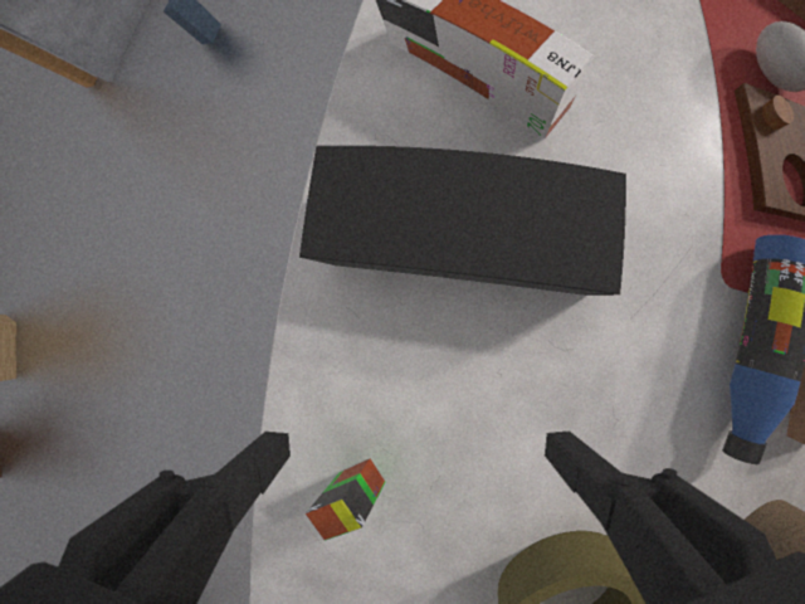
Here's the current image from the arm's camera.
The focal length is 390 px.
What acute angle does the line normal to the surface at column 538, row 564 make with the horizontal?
0 degrees
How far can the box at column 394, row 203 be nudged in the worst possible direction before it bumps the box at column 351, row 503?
0.12 metres
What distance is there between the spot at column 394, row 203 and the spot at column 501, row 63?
0.09 metres
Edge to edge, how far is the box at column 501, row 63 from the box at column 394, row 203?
0.03 metres
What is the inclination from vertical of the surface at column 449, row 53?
0 degrees
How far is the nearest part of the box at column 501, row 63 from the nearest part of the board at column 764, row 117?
0.14 metres
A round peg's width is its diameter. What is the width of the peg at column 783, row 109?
0.02 metres
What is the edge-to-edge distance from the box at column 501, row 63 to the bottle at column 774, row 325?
0.15 metres
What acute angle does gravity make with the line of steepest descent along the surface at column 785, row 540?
2 degrees
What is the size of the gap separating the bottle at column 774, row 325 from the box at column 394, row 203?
0.11 metres
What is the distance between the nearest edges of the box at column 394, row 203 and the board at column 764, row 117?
0.13 metres
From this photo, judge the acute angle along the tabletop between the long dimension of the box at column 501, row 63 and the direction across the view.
40 degrees
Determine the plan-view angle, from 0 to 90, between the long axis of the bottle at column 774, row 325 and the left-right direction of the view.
77 degrees
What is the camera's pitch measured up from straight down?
10 degrees
